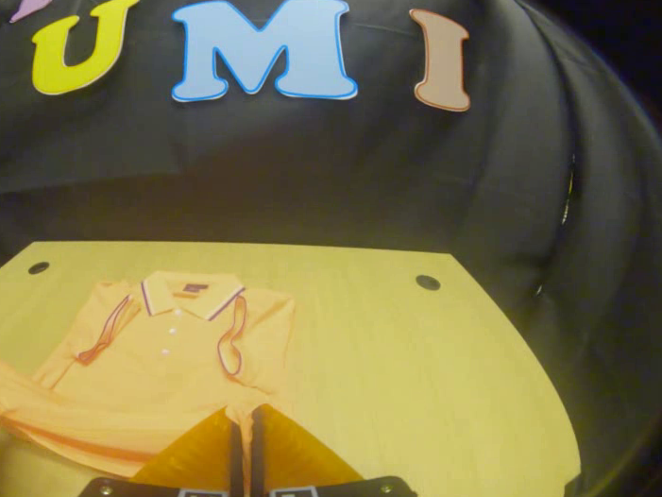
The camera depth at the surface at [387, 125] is 563 millimeters.
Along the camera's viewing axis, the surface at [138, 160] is 500 millimeters out.
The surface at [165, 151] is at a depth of 507 millimeters.
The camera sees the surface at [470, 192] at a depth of 668 millimeters.
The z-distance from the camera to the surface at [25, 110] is 349 millimeters.
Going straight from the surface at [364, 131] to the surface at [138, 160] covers 459 millimeters.
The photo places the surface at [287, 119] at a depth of 527 millimeters.
